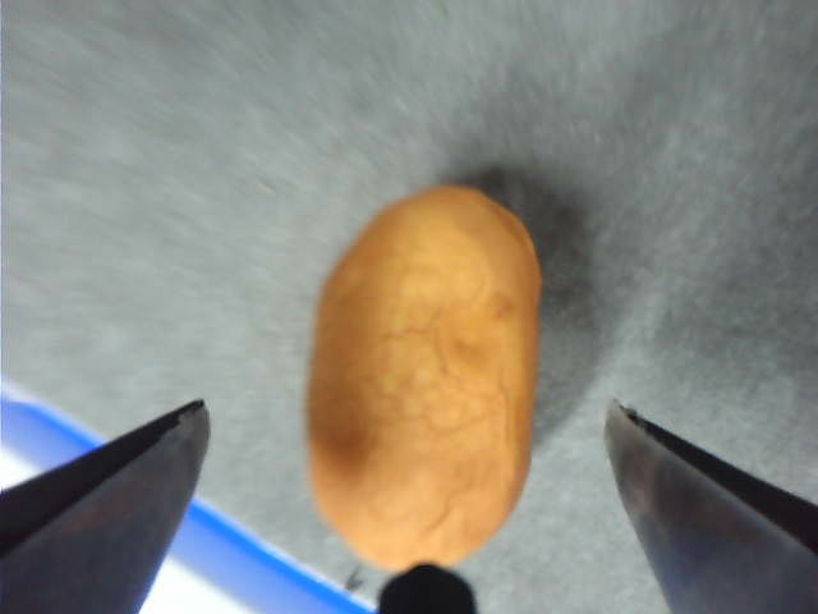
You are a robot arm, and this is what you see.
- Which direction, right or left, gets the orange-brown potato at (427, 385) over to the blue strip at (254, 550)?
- left
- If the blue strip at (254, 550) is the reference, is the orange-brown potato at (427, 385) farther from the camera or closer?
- closer
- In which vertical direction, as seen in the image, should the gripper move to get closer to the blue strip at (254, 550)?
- down
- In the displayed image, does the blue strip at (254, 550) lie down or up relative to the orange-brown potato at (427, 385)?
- down
